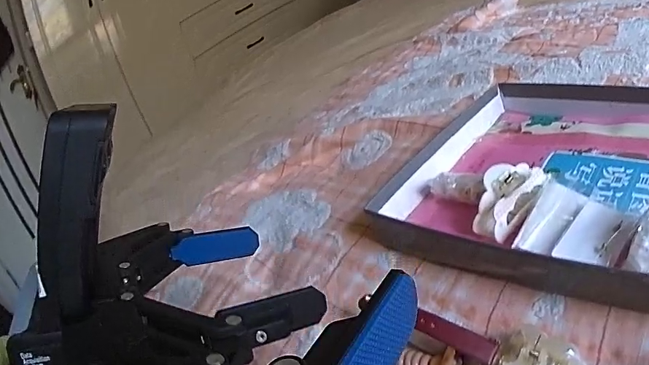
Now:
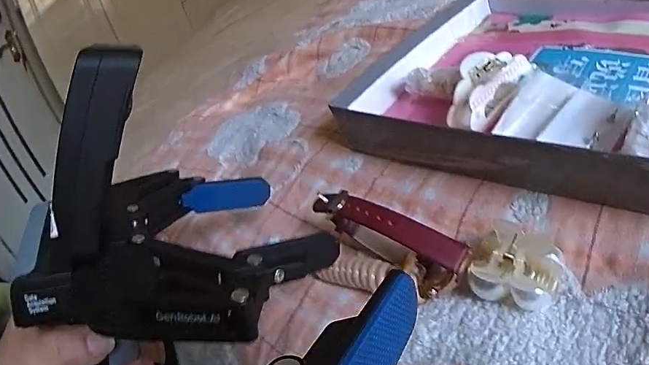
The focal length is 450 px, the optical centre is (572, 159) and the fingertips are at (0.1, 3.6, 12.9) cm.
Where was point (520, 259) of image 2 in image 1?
[544, 356]
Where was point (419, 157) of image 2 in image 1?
[448, 259]
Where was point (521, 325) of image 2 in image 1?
out of view
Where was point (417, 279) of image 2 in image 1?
out of view
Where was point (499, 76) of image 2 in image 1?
[518, 189]
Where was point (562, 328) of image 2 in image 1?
out of view
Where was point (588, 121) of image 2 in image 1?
[597, 232]
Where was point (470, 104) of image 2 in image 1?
[494, 214]
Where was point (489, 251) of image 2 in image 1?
[517, 348]
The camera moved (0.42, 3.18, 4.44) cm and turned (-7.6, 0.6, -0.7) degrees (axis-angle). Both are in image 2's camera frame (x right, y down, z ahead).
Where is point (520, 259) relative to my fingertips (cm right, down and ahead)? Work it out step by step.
In image 1: (544, 356)
Lens distortion: too large to triangulate
Depth by eye ≈ 20.3 cm
Right of the camera = (x − centre x) × depth / focal length = (520 − 572) × 20.3 / 450 = -2.3 cm
Down from the camera = (y − centre y) × depth / focal length = (259 − 159) × 20.3 / 450 = 4.5 cm
Offset = (right, down, depth) − fingertips = (-2.3, 4.5, 20.3) − (0.1, 3.6, 12.9) = (-2.4, 0.9, 7.4) cm
Between the fingers? no
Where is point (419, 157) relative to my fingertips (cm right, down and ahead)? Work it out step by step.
In image 1: (448, 259)
Lens distortion: too large to triangulate
Depth by eye ≈ 27.7 cm
Right of the camera ≈ -9.8 cm
Down from the camera ≈ -0.2 cm
Offset = (right, down, depth) − fingertips = (-9.8, -0.2, 27.7) − (0.1, 3.6, 12.9) = (-9.9, -3.8, 14.8) cm
Between the fingers? no
